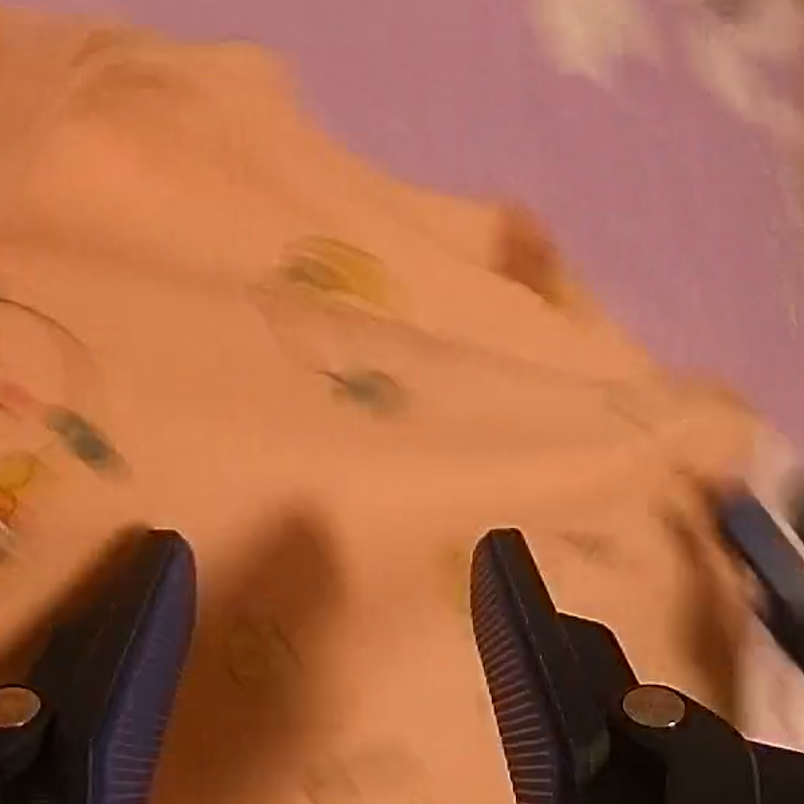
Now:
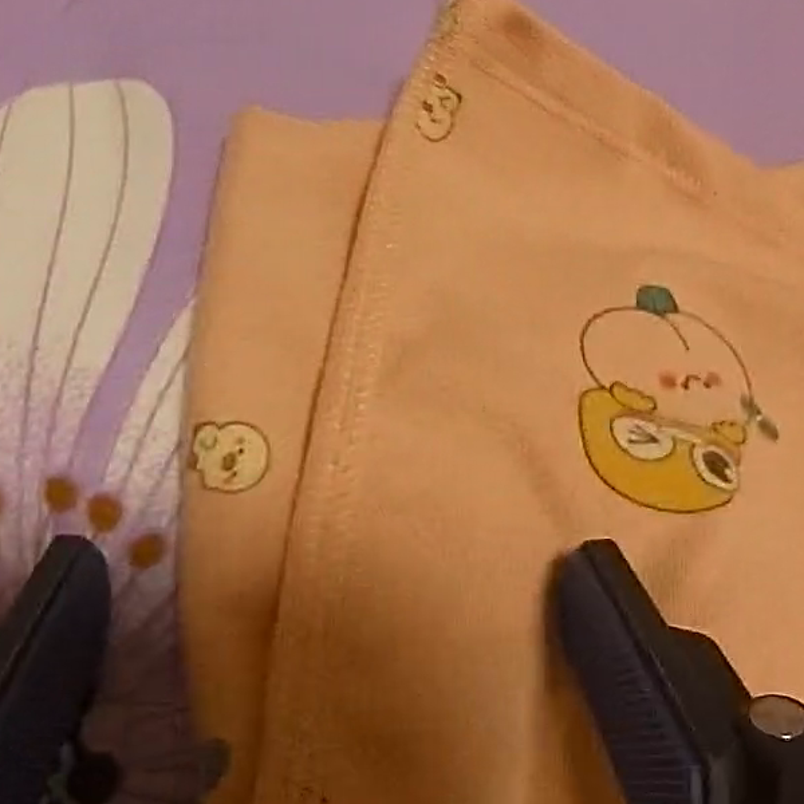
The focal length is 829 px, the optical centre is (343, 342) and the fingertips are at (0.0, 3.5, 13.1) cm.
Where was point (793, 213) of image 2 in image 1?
[216, 119]
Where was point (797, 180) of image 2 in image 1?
[240, 66]
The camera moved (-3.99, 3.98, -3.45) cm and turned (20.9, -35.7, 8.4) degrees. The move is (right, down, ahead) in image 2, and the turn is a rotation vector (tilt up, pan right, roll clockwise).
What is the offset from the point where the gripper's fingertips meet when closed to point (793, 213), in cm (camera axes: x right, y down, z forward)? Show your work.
Same point in image 1: (216, 119)
Lens distortion: noticeable, but triangulation still works here
With the camera's turn undone = (216, 119) rotated by (-20.9, 35.7, -8.4) degrees = (754, 410)
Shift in y = 410 - 213 = 197 px
Pixels from centre = 410 - 342 = 68 px
Depth = (focal length · move down - pixels from centre · move ahead) / shift = (829 · 3.98 - 68 · (-3.45)) / 197 = (3299.42 - (-234.6)) / 197 = 3534.02 / 197 = 17.9 cm
Right of the camera ≈ 10.9 cm
Down from the camera ≈ -3.2 cm
Offset = (right, down, depth) - fingertips = (10.9, -3.2, 17.9) - (0.0, 3.5, 13.1) = (10.9, -6.7, 4.8) cm
If I closed now, would that point be between the fingertips? no
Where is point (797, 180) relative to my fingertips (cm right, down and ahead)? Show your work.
Same point in image 1: (240, 66)
Lens distortion: too large to triangulate
Depth by eye ≈ 18.7 cm
Right of the camera ≈ 11.7 cm
Down from the camera ≈ -4.2 cm
Offset = (right, down, depth) - fingertips = (11.7, -4.2, 18.7) - (0.0, 3.5, 13.1) = (11.7, -7.7, 5.6) cm
If I closed now, would that point be between the fingertips? no
